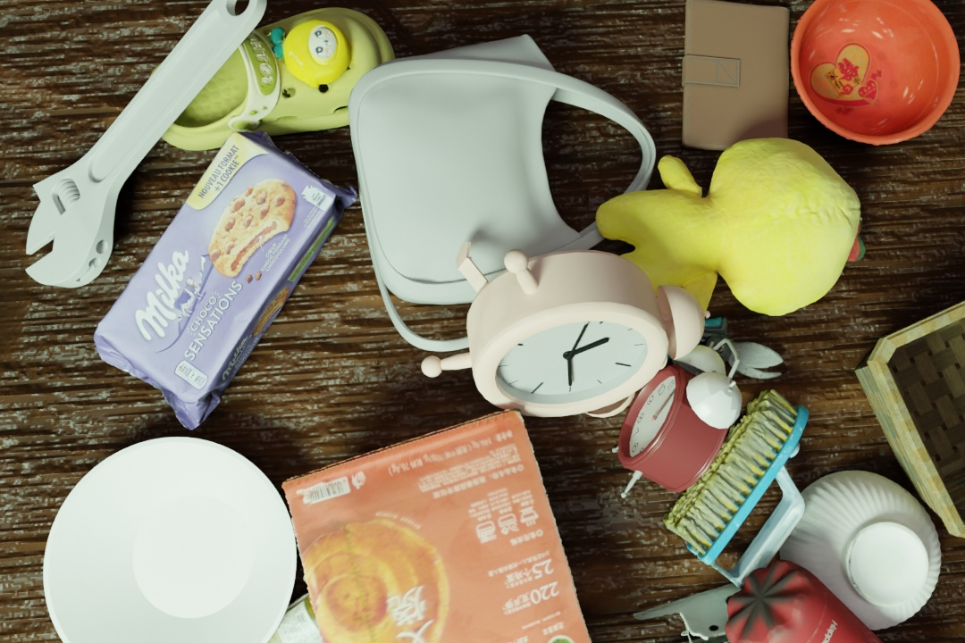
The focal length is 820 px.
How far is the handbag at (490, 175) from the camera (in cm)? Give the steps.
Edges: (459, 47), (459, 350)
Real span ~ 22.7 cm
Apparent span = 350 - 47 = 303 px
Depth = focal length * real span / apparent span = 820 * 22.7 / 303 = 61.4 cm
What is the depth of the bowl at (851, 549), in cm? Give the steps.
Edges: (802, 491), (931, 595)
Real span ~ 12.1 cm
Apparent span = sqrt((931 - 802)**2 + (595 - 491)**2) = 166 px
Depth = focal length * real span / apparent span = 820 * 12.1 / 166 = 59.8 cm
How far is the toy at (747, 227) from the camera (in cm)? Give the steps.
Edges: (596, 222), (861, 222)
Real span ~ 19.4 cm
Apparent span = 861 - 596 = 265 px
Depth = focal length * real span / apparent span = 820 * 19.4 / 265 = 60.0 cm
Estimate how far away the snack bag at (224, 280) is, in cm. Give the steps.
Edges: (296, 158), (145, 382)
Real span ~ 19.7 cm
Apparent span = sqrt((296 - 145)**2 + (382 - 158)**2) = 270 px
Depth = focal length * real span / apparent span = 820 * 19.7 / 270 = 59.8 cm
